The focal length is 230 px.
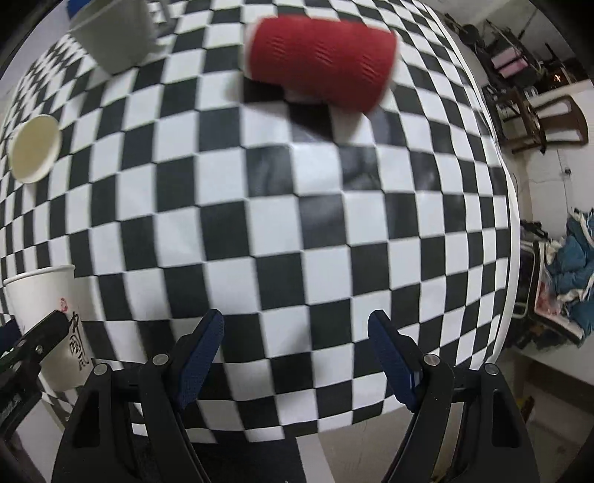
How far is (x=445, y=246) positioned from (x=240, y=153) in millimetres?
195

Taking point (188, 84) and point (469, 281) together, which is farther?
point (469, 281)

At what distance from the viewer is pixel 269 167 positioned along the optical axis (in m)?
0.153

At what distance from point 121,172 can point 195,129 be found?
6.8 cm

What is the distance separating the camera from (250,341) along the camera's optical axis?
0.517 feet

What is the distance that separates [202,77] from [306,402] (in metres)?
0.292

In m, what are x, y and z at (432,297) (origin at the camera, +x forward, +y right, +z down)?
(0.182, 0.129, 0.043)

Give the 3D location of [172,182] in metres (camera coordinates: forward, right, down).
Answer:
(0.142, -0.087, -0.049)

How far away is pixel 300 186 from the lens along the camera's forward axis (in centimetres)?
15.7

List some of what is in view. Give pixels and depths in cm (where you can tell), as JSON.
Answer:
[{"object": "grey mug", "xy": [114, 33]}, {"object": "red ribbed cup", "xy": [319, 60], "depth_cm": 10.7}]

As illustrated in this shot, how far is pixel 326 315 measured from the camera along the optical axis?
166mm

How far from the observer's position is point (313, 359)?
0.547ft

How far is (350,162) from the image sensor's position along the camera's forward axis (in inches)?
6.37

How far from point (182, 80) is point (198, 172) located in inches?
3.62

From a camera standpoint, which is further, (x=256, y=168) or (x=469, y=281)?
(x=469, y=281)

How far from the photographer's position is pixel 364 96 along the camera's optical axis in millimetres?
129

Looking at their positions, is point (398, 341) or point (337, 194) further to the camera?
point (337, 194)

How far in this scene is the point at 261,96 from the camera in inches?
5.81
